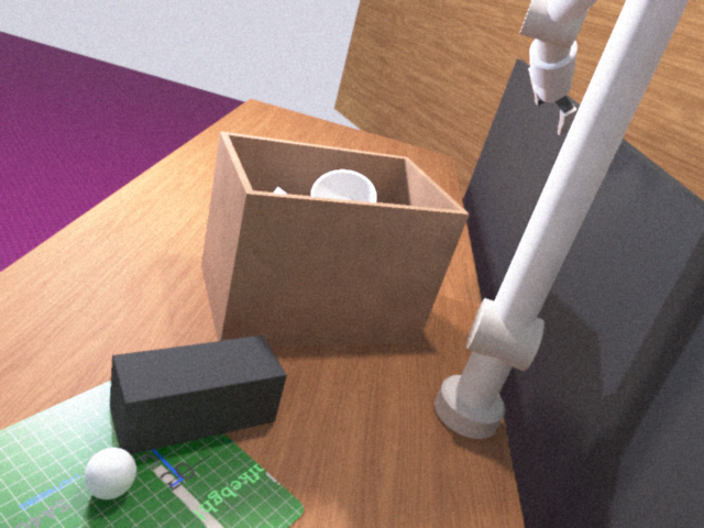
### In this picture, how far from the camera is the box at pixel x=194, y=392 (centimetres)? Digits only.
53.4

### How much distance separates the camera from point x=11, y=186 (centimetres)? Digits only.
250.8

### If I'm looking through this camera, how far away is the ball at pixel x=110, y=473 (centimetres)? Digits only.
47.4

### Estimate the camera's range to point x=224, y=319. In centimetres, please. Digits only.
68.7

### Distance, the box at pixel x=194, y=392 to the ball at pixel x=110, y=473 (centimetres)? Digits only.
9.9

